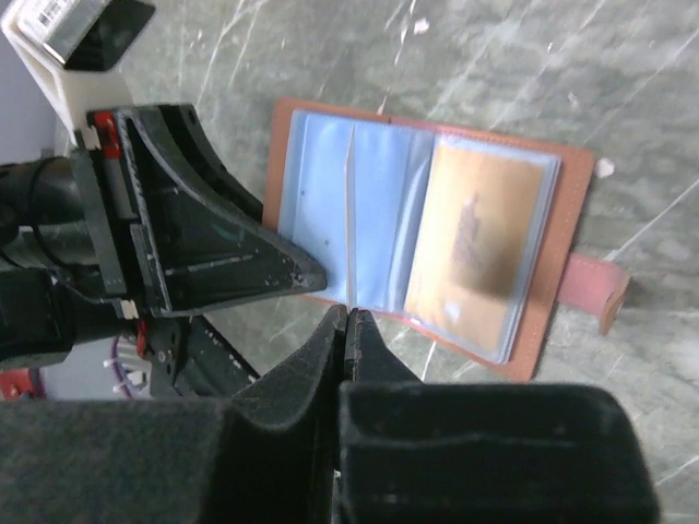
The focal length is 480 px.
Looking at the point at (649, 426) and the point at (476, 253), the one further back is the point at (476, 253).
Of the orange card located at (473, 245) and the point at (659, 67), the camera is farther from the orange card located at (473, 245).
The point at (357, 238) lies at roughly 247 mm from the camera.
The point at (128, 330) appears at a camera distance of 464 mm.
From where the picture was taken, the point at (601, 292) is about 187 mm away.
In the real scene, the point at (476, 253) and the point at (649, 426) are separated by 98 mm, point to point.
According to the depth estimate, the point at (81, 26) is 200 mm from the camera.
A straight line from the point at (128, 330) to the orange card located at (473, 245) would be 372 mm long.
